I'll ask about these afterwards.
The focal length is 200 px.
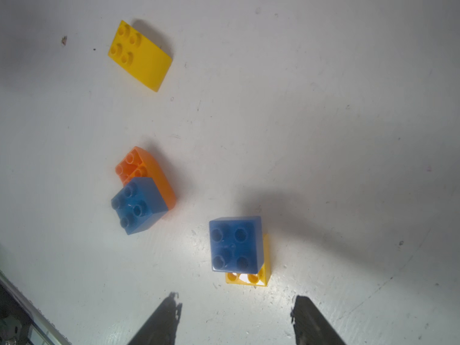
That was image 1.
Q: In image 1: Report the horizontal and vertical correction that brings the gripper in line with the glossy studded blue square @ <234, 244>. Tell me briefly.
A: Shift it 0.6 centimeters right and 0.6 centimeters up.
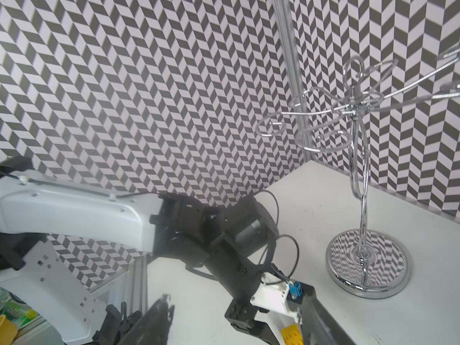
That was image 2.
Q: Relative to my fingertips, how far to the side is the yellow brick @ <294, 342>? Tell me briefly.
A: Something like 12.5 centimeters right.
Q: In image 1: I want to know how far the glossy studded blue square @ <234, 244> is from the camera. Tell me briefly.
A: It's about 12.0 centimeters away.
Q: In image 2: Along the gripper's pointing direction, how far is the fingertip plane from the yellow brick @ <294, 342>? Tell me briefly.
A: 13.8 centimeters from the fingertips.
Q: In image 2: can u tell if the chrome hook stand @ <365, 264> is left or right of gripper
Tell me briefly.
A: Looks like right.
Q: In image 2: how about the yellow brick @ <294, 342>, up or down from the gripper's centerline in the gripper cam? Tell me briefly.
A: Shift down.
